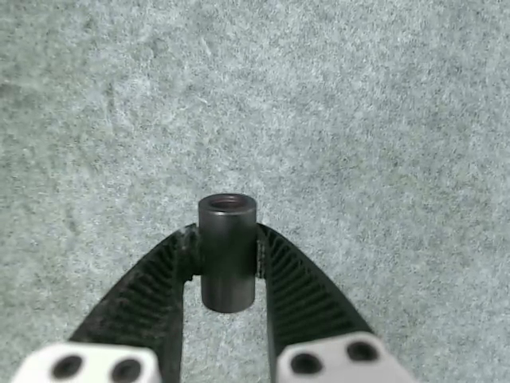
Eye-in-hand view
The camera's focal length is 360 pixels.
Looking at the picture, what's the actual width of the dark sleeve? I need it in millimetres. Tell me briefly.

The dark sleeve: about 19 mm.

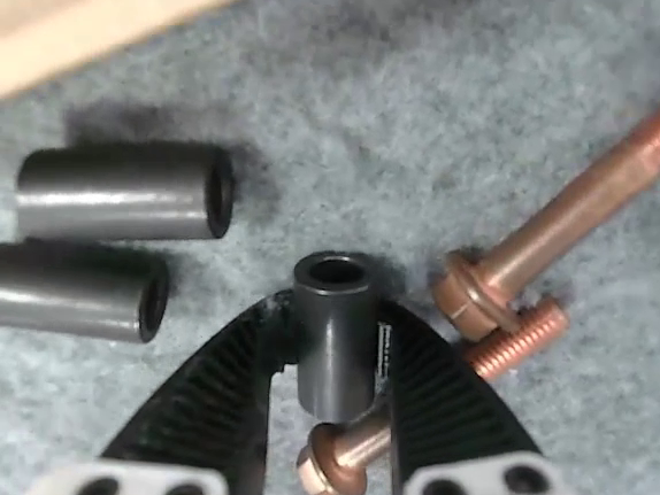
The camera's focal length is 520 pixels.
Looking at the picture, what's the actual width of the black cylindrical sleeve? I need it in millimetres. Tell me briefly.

The black cylindrical sleeve: about 15 mm.

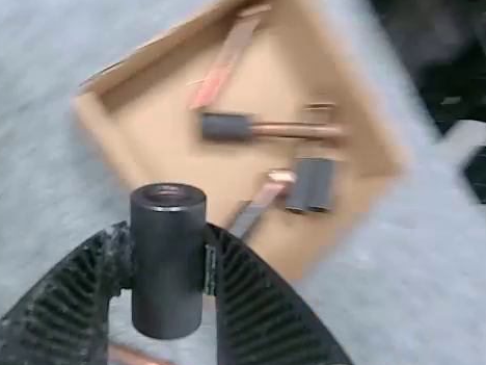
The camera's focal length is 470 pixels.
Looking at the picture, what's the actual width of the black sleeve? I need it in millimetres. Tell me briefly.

The black sleeve: about 20 mm.

